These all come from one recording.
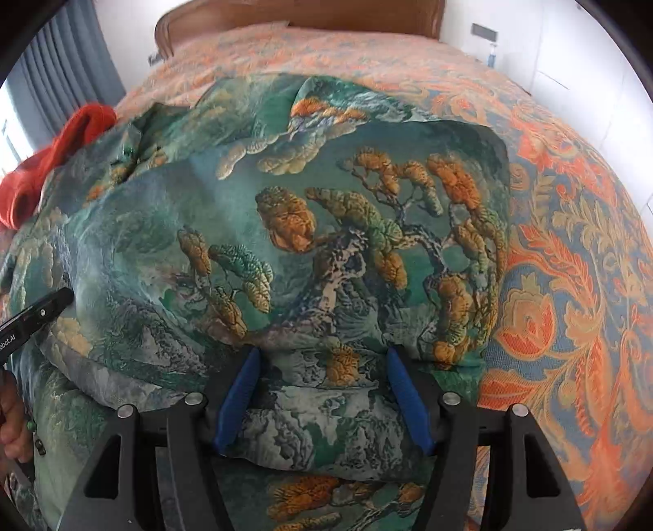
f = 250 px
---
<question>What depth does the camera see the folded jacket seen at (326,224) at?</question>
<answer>0.098 metres</answer>
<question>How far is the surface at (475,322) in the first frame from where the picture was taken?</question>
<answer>0.091 metres</answer>
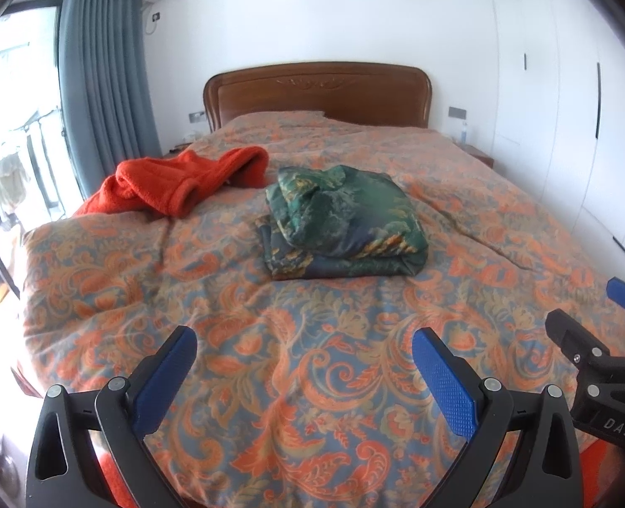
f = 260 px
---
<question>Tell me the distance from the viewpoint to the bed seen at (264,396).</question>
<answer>0.260 metres</answer>
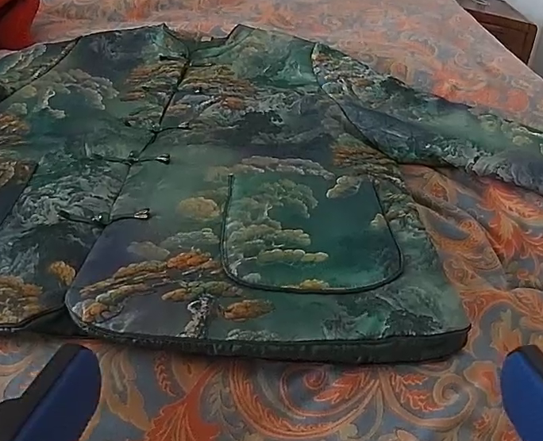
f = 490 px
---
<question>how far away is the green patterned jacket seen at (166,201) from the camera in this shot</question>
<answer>0.431 metres</answer>
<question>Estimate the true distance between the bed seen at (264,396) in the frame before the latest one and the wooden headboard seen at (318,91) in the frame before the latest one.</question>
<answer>1.970 metres</answer>
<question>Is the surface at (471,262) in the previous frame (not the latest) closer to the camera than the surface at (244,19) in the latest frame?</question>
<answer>yes</answer>
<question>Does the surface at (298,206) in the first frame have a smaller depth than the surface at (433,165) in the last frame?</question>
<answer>yes</answer>
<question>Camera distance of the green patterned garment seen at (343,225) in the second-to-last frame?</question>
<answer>0.416 metres</answer>
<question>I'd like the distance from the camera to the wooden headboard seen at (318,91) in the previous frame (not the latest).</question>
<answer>1.666 metres</answer>
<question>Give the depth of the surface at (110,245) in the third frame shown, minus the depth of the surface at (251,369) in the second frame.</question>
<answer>0.093 metres</answer>
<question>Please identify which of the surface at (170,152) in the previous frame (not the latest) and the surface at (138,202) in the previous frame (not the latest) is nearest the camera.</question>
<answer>the surface at (138,202) in the previous frame (not the latest)</answer>
